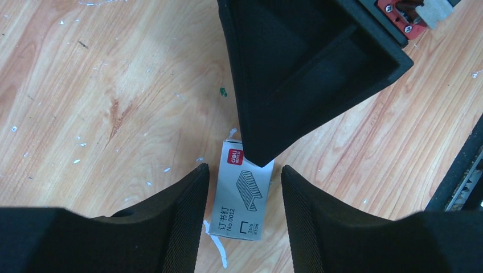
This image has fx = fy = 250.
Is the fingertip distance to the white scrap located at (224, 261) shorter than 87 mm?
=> yes
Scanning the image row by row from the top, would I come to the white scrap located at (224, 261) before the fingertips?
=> no
